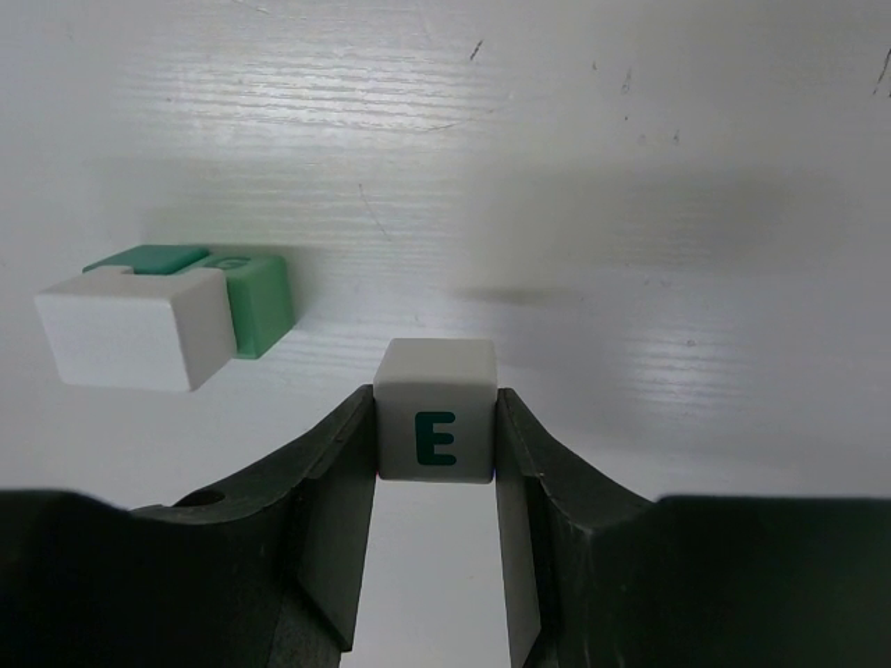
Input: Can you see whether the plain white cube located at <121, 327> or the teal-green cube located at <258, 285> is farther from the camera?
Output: The teal-green cube
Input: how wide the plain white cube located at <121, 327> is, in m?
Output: 0.033 m
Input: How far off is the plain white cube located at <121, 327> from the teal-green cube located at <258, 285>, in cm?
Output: 4.4 cm
